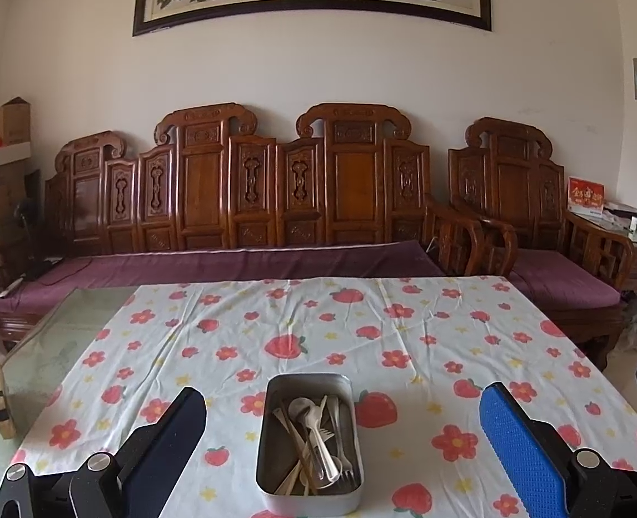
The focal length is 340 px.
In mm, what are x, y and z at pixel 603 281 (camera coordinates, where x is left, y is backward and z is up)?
(-1273, -1142, -67)

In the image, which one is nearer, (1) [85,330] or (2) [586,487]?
(2) [586,487]

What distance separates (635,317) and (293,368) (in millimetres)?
1837

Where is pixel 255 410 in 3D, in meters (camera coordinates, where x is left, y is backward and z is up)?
(0.100, -0.483, -0.229)

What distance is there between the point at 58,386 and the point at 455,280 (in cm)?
101.2

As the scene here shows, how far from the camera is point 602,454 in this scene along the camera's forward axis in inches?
12.49

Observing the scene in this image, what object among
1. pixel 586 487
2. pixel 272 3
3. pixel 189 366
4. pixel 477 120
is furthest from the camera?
pixel 477 120

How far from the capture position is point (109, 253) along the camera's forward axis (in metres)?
1.546

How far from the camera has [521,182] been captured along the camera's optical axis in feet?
4.866

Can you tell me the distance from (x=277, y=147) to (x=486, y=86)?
3.521ft

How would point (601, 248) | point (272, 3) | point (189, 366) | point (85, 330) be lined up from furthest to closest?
point (272, 3) > point (601, 248) > point (85, 330) > point (189, 366)

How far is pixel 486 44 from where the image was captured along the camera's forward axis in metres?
1.330

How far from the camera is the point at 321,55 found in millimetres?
1398

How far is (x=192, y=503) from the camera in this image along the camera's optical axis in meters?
0.321

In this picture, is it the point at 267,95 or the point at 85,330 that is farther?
the point at 267,95

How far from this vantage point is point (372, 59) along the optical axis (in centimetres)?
139.9

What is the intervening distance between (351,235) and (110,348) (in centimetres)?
112.9

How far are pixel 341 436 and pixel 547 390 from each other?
37.9cm

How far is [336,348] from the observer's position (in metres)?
0.634

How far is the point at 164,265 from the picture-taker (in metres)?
1.354

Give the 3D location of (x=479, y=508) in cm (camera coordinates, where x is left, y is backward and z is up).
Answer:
(-19.1, -29.6, -29.7)

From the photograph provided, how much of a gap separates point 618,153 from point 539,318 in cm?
171.5

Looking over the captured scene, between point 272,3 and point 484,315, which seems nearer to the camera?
point 484,315
